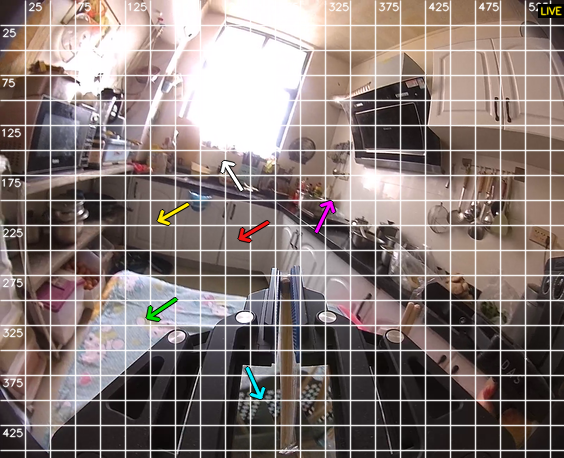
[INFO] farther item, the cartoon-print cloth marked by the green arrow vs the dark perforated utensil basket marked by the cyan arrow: The cartoon-print cloth
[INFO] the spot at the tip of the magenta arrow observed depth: 2.14 m
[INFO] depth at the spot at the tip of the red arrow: 1.79 m
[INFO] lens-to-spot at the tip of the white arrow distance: 2.10 m
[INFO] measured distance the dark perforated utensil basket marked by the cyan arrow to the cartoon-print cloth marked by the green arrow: 0.34 m
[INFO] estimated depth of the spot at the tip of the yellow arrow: 1.53 m
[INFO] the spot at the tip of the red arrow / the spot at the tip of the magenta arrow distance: 0.97 m
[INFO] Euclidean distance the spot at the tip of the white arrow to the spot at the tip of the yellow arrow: 0.91 m
